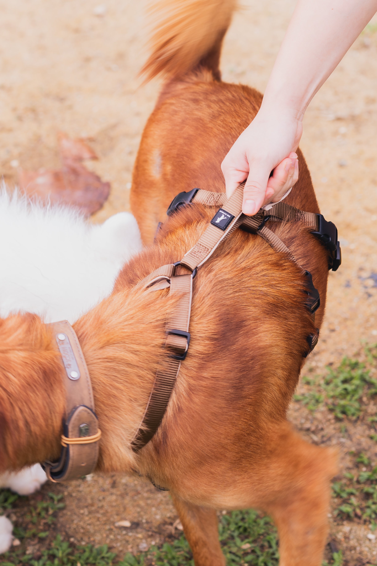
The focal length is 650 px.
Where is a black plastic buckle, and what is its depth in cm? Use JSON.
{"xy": [329, 241], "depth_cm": 68.3}
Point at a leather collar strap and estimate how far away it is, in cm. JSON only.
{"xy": [75, 411], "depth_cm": 51.3}
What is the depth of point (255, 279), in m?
0.613
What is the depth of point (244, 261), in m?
0.621
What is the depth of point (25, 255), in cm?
57.7
